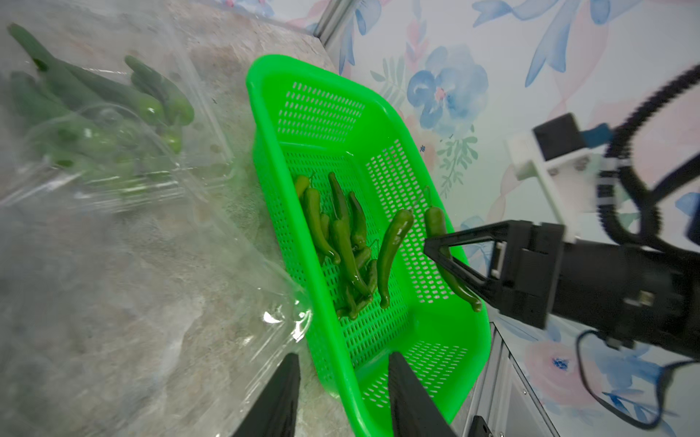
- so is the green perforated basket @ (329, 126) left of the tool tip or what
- yes
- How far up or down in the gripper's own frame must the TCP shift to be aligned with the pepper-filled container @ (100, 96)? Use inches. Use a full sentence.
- In the gripper frame, the vertical correction needed to align with the pepper-filled container @ (100, 96) is 3.3 in up.
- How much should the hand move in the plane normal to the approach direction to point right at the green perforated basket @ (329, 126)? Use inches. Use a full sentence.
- In the gripper frame, pointing the fingers straight at the green perforated basket @ (329, 126) calls for a shift of 0.9 in to the left and 1.7 in up.
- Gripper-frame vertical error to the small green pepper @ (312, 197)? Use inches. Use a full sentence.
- The TCP, moving up or down in the gripper's frame to center on the small green pepper @ (312, 197), needs to go 0.9 in down.
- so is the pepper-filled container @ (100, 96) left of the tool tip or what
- yes
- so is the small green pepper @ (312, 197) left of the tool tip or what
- yes
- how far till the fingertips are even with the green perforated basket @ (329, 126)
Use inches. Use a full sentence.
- The fingertips would draw even with the green perforated basket @ (329, 126) after a forward move of 13.0 in.
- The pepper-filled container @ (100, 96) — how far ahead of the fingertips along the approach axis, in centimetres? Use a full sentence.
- The forward distance from the fingertips along the gripper's pointing direction to the pepper-filled container @ (100, 96) is 15.3 cm.
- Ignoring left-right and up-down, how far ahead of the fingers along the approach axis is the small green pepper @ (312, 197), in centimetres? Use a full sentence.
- Along the tool axis, the small green pepper @ (312, 197) sits beyond the tool tip by 22.1 cm.
